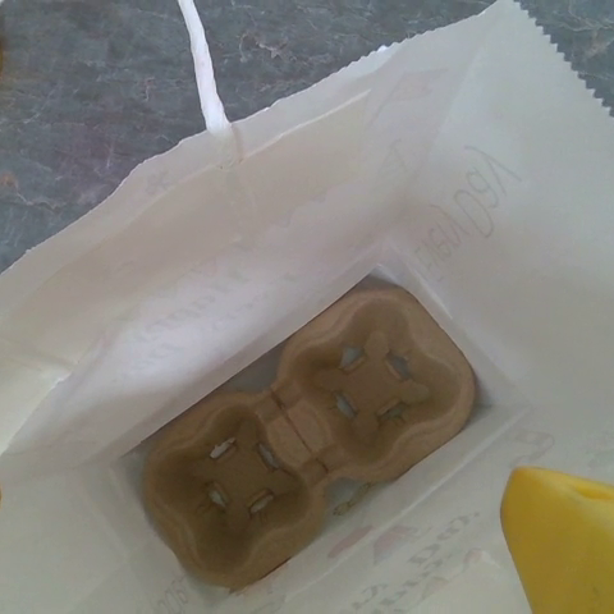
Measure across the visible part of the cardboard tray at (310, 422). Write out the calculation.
Real size ≈ 21.1 cm
Edge pixels: (163, 539), (445, 333)
Size in pixels = √((445 − 163)² + (539 − 333)²) = 349 px
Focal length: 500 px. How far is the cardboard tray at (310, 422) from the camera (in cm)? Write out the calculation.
Distance from the camera = focal length × real size ÷ size in pixels = 500 × 21.1 ÷ 349 = 30.2 cm
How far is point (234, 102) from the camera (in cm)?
40.6
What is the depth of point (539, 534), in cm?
8.3
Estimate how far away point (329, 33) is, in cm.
40.9
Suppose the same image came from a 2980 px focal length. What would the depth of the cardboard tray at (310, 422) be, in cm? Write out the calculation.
Distance from the camera = focal length × real size ÷ size in pixels = 2980 × 21.1 ÷ 349 = 180.2 cm
